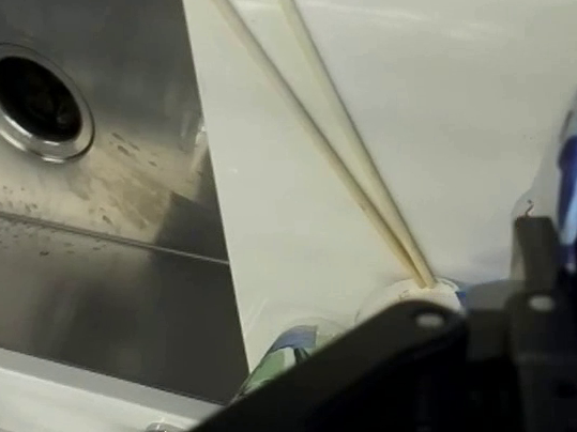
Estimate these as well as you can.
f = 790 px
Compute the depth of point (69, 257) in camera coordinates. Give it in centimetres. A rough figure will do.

The camera is 80 centimetres from point (69, 257).

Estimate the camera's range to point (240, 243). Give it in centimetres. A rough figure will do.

46 centimetres or so.

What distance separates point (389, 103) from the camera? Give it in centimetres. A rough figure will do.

Approximately 36 centimetres.

